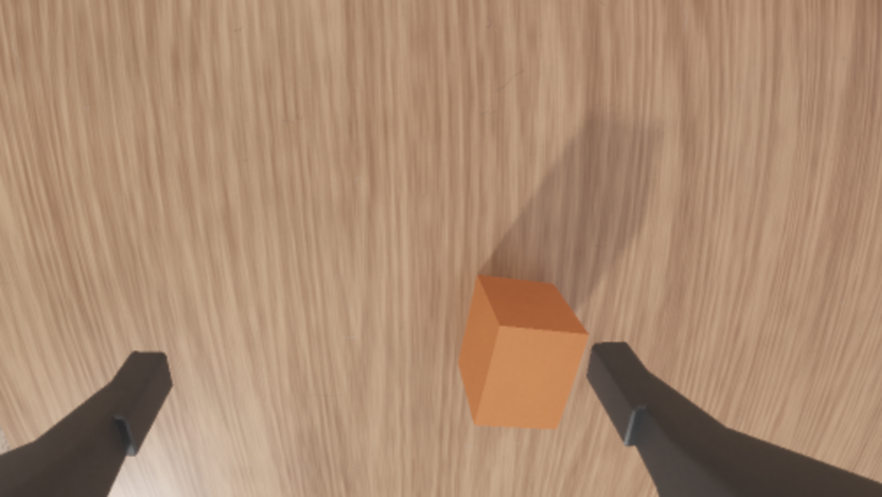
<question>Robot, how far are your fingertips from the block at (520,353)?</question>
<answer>The Euclidean distance from the gripper fingertips to the block at (520,353) is 5.6 cm.</answer>
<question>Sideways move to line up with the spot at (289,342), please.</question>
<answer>Laterally, the spot at (289,342) lies away from the gripper tips by 3.0 cm to the left.</answer>
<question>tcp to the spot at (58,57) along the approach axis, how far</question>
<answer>In the pointing direction, the distance still to close between the jaws and the spot at (58,57) is 6.8 cm.</answer>
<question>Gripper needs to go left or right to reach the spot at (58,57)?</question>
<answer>With respect to the fingers, the spot at (58,57) is located on the left.</answer>
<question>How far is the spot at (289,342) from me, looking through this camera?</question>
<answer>The spot at (289,342) lies at roughly 19.7 cm from the camera.</answer>
